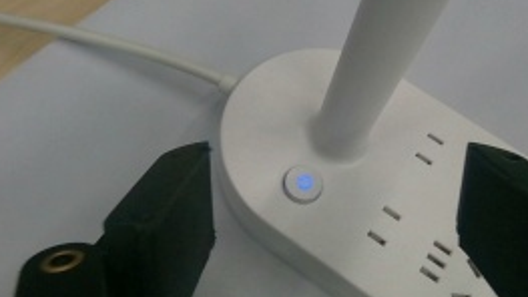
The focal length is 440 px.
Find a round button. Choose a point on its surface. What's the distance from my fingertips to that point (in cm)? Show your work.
Where the fingertips would meet: at (334, 173), depth ≈ 11.4 cm
Round button: at (302, 183), depth ≈ 17.5 cm
Forward = object depth - fingertip depth = 17.5 - 11.4 = 6.1 cm
Right of the fingertips ≈ -0.8 cm
Down from the fingertips ≈ 0.8 cm
Total distance = √(forward² + right² + down²) = √(6.1² + (-0.8)² + 0.8²) = 6.2 cm
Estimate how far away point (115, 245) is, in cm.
6.8
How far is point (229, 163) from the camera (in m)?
0.178
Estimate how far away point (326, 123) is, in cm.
17.0
